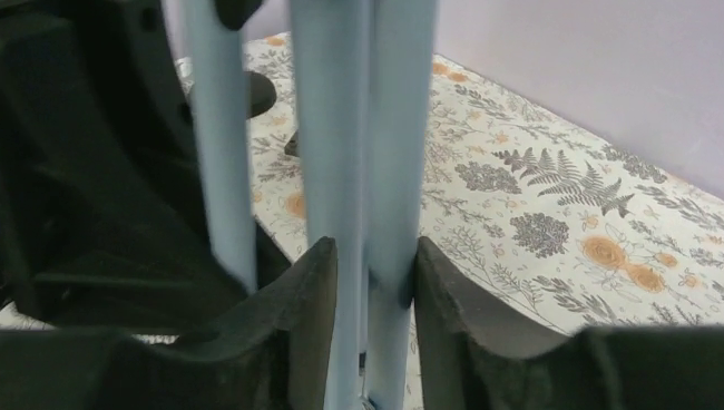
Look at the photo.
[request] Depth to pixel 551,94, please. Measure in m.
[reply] 0.629 m.
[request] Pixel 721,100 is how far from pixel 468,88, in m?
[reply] 0.300 m.
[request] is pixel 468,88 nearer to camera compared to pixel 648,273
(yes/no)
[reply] No.
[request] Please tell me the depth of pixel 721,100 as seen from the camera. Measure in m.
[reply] 0.478 m.
